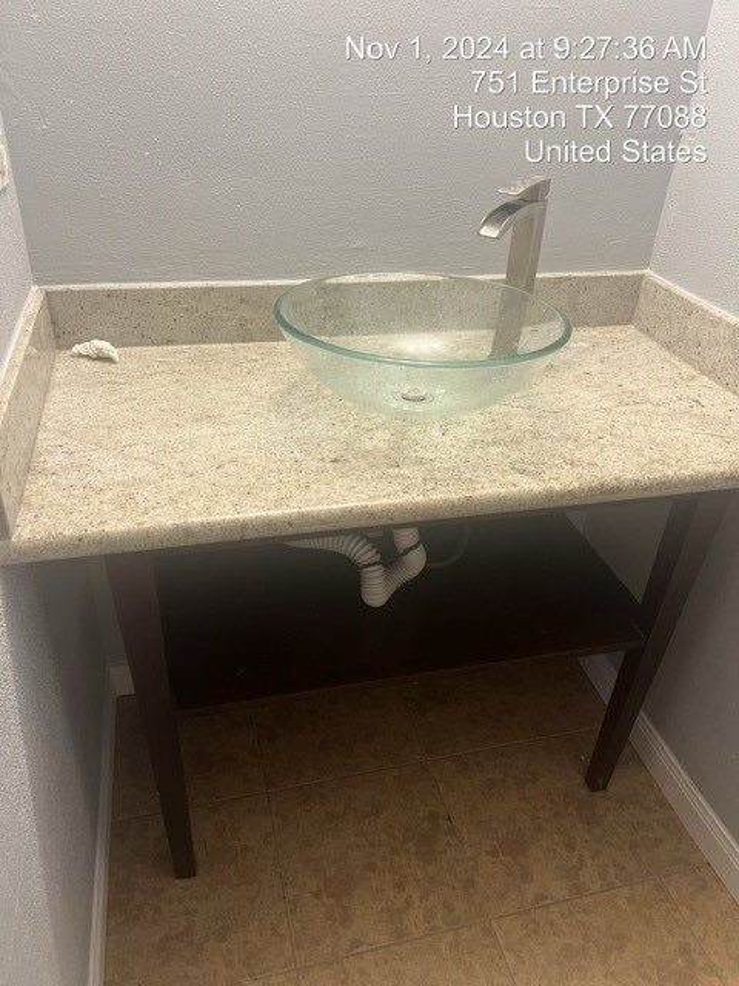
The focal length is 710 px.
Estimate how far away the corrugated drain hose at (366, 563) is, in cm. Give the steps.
Edge pixels: (288, 544), (420, 533)
True span ≈ 21.9 cm
Span in pixels = √((420 − 288)² + (544 − 533)²) = 132 px
Distance from the camera = focal length × true span ÷ span in pixels = 710 × 21.9 ÷ 132 = 117.8 cm
